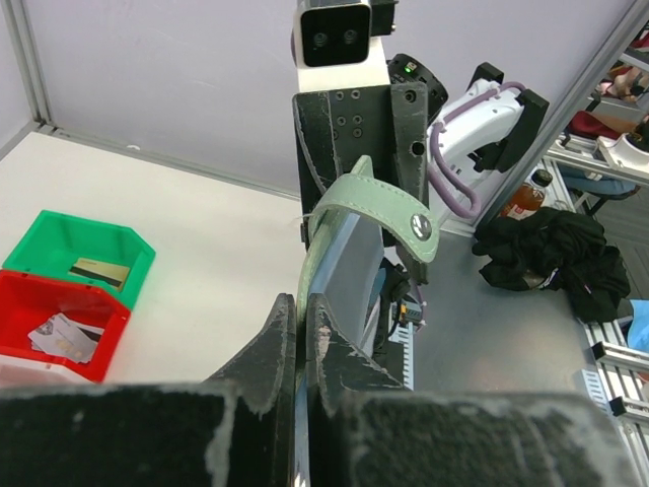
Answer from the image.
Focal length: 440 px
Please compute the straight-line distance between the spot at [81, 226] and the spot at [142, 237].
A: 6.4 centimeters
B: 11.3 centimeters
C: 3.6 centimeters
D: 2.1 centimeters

B

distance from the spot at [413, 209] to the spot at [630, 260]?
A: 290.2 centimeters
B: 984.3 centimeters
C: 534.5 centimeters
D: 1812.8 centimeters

A

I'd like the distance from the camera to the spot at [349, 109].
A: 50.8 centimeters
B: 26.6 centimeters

B

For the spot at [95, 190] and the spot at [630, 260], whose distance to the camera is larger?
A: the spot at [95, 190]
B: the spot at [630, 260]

B

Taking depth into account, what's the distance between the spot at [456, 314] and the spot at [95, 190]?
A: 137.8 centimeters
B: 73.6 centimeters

B

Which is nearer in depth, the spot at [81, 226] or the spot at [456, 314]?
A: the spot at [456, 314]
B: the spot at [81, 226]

B

